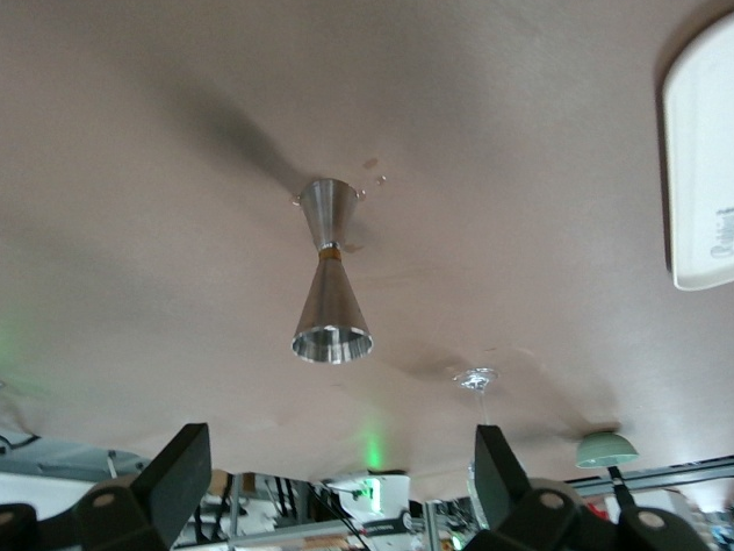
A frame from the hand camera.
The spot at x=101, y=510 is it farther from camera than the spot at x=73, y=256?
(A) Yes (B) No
(B)
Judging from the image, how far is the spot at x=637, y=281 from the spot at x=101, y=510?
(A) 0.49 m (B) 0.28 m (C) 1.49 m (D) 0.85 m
(A)
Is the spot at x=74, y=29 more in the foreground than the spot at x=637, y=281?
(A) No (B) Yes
(B)
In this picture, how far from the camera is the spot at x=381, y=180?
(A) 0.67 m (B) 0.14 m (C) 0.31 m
(C)
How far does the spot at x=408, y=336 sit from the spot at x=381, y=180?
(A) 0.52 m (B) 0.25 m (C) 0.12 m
(B)
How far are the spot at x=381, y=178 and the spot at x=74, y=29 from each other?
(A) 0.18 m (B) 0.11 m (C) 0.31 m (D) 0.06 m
(A)
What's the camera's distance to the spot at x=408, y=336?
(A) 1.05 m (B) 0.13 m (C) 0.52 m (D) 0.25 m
(C)
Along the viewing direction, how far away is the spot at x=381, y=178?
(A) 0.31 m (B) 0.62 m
(A)
